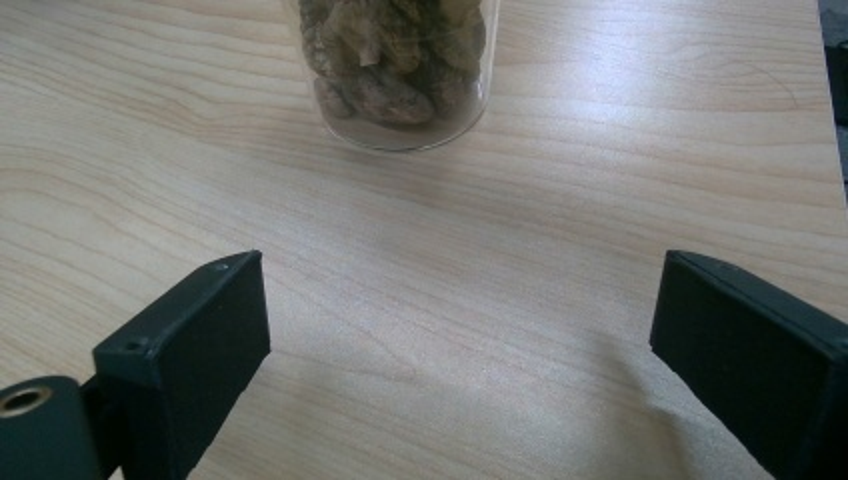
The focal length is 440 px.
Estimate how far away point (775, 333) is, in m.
0.06
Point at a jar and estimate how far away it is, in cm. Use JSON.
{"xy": [399, 55], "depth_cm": 11.8}
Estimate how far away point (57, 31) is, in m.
0.19
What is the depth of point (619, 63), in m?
0.17
